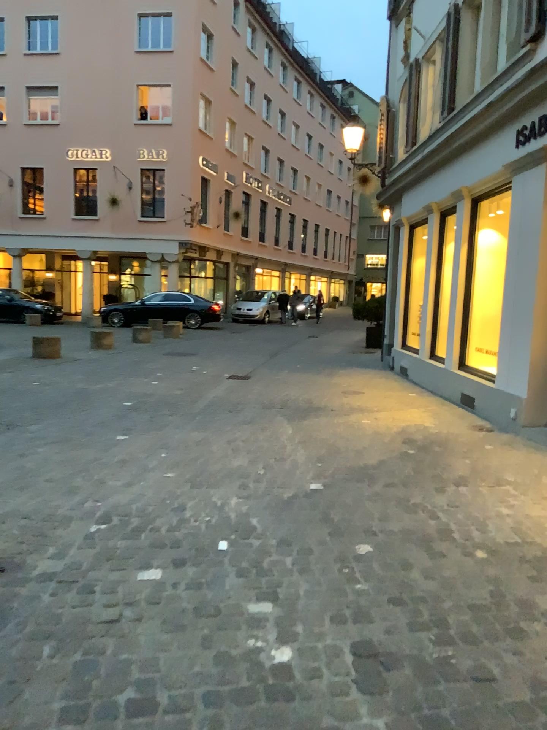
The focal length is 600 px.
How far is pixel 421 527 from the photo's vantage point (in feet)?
11.1

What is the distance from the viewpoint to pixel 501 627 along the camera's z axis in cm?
236

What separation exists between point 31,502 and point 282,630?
2016 millimetres

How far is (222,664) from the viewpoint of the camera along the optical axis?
2102 millimetres

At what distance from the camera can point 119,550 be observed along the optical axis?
2998 mm

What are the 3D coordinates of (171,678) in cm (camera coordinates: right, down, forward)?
(-34, 107, 201)

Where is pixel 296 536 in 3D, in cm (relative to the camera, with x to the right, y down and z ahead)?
(13, 96, 324)

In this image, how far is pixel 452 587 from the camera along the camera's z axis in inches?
106

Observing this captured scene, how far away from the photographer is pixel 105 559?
2895mm

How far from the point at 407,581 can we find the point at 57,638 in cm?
150

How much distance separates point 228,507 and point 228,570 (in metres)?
0.86

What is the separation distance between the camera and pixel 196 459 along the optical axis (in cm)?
468

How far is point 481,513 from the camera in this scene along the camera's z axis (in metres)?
3.62

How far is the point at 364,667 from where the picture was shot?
2.10 meters

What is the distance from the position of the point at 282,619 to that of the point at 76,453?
2.80 meters

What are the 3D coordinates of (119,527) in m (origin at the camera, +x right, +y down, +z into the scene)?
(-0.83, 0.93, 3.29)
